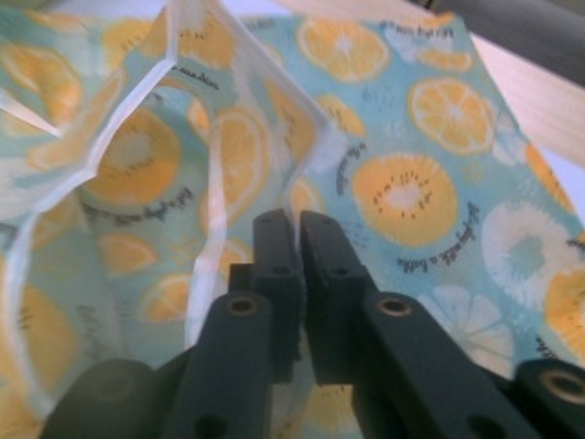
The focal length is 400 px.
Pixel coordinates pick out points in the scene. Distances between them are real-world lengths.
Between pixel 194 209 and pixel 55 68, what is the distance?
0.105 meters

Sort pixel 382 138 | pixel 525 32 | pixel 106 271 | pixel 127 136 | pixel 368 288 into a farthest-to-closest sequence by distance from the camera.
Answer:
pixel 525 32
pixel 382 138
pixel 127 136
pixel 106 271
pixel 368 288

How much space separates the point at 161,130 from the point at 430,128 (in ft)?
0.428

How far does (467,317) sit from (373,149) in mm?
84

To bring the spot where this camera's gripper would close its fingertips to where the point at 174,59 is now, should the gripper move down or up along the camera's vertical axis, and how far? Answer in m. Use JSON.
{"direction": "up", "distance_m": 0.072}

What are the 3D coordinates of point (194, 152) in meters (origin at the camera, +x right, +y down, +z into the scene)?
(-0.041, -0.028, 0.165)

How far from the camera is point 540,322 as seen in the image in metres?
0.171

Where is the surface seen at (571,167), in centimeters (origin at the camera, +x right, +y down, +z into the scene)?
(15.1, -2.8, 22.9)

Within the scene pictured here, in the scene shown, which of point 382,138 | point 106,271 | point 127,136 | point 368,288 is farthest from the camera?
point 382,138

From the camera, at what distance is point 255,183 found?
14.9 centimetres

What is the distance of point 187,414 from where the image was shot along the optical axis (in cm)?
4.7

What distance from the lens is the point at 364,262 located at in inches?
6.57

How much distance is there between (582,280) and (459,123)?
0.089 metres

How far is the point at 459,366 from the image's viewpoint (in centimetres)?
5.7

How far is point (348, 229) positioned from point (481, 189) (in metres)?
0.070

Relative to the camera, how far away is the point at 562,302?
0.176 metres

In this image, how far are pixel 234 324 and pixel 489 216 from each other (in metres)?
0.159

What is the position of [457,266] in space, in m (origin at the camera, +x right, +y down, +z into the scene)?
(0.069, 0.020, 0.174)

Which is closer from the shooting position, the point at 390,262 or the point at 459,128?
the point at 390,262

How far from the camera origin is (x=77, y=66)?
7.26 inches

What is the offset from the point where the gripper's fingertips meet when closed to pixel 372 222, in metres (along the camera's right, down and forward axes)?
(0.035, -0.005, 0.063)

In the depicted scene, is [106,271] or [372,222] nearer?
[106,271]

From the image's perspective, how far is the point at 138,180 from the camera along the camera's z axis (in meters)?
0.158

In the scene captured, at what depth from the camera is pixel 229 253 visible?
0.475 ft

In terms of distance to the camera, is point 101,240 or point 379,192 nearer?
point 101,240

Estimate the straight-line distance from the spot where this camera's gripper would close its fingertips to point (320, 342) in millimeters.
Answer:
40

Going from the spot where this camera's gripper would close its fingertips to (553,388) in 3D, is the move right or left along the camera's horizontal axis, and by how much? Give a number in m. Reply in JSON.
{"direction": "right", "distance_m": 0.036}
